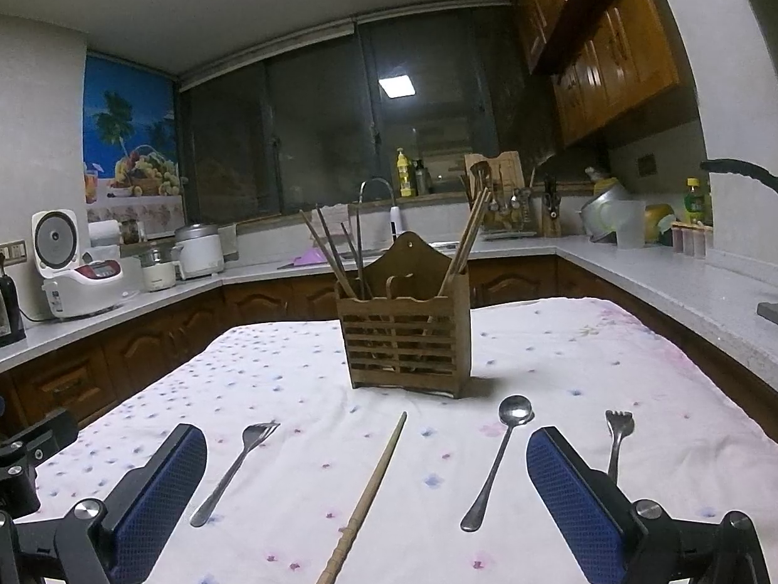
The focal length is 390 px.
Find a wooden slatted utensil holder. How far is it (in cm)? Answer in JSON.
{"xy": [406, 336], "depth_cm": 43.8}
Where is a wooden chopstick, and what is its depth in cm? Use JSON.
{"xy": [326, 580], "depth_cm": 19.8}
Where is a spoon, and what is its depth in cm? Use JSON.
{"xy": [514, 410], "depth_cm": 35.4}
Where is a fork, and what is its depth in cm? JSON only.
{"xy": [622, 421], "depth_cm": 29.4}
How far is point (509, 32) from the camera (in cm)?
168.2
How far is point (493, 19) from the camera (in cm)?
167.8
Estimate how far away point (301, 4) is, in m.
1.638
